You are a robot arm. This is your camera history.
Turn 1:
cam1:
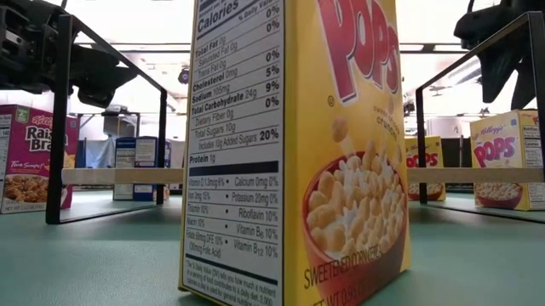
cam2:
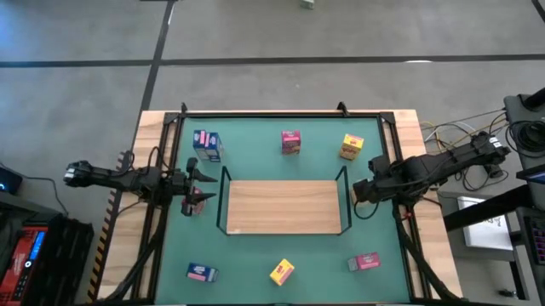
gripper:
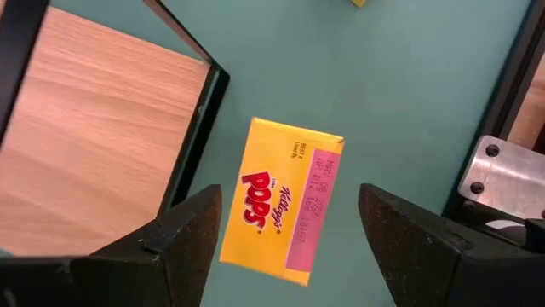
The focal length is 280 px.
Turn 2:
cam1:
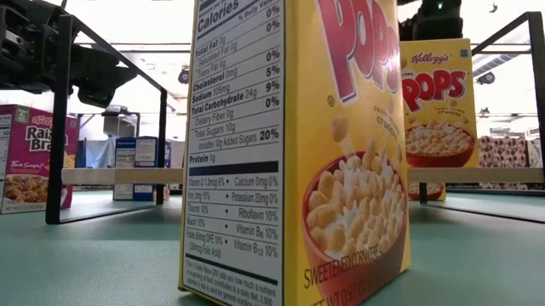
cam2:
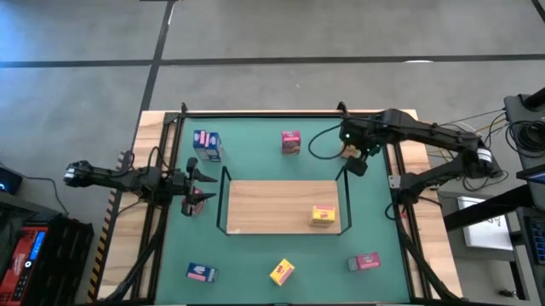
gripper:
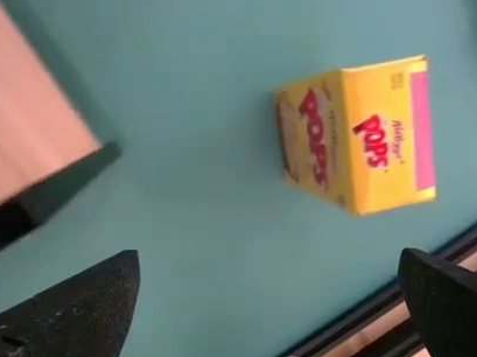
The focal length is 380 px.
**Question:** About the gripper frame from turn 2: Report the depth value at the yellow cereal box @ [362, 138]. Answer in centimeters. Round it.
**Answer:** About 17 cm

